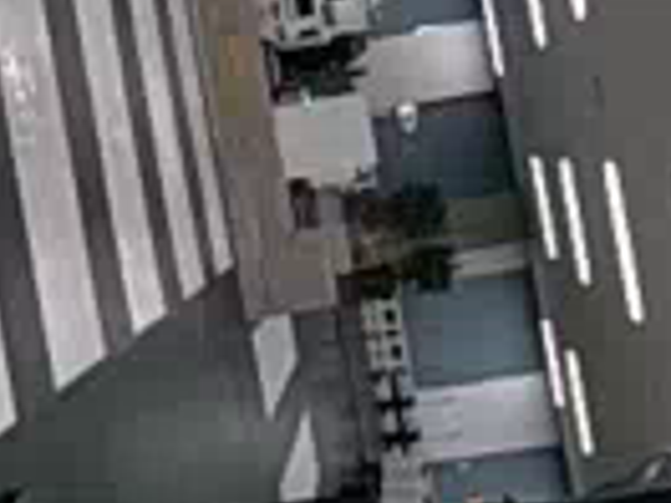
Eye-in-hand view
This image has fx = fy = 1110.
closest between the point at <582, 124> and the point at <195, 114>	The point at <195, 114>.
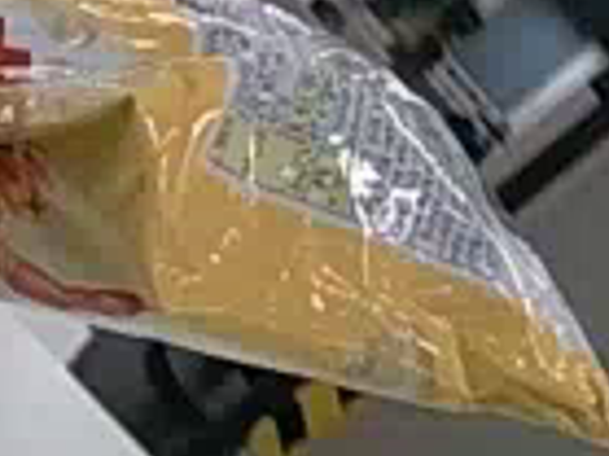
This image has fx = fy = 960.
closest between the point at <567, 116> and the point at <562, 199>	The point at <562, 199>.
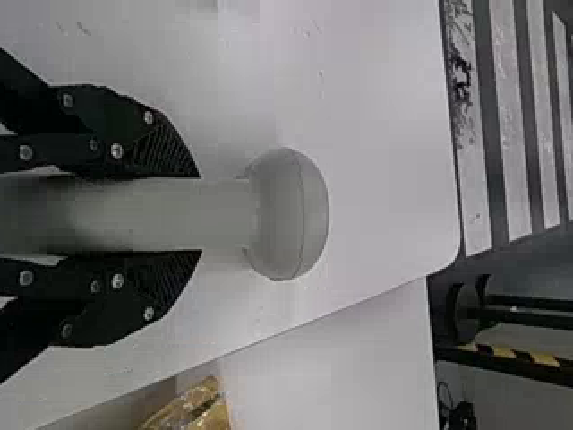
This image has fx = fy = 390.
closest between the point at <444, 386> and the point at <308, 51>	The point at <308, 51>.
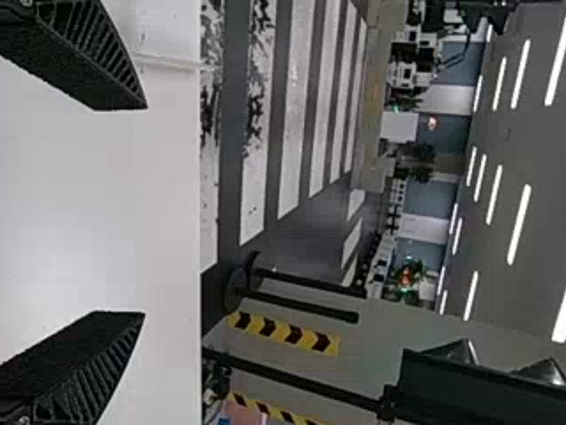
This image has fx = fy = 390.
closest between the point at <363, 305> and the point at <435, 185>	The point at <363, 305>.
